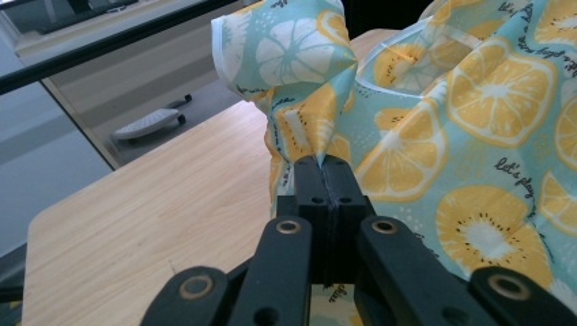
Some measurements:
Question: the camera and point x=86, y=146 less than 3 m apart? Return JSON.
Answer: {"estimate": true}

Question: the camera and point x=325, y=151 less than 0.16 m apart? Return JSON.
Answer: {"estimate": true}

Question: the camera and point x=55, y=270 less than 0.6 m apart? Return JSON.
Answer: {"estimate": true}

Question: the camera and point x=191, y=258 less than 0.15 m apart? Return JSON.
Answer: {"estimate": false}

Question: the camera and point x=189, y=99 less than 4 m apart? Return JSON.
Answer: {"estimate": true}

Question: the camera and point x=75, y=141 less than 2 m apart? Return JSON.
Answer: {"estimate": true}

